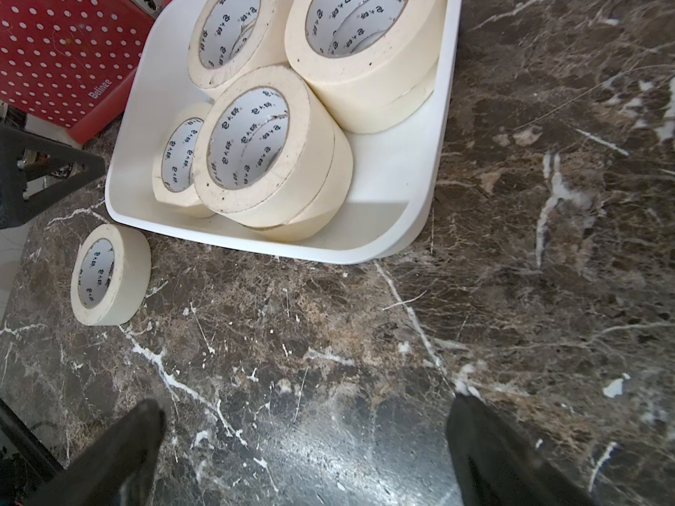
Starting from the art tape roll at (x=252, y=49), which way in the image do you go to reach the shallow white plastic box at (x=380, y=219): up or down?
down
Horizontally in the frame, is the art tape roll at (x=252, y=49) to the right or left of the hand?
left
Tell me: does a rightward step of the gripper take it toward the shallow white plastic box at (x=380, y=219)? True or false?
true
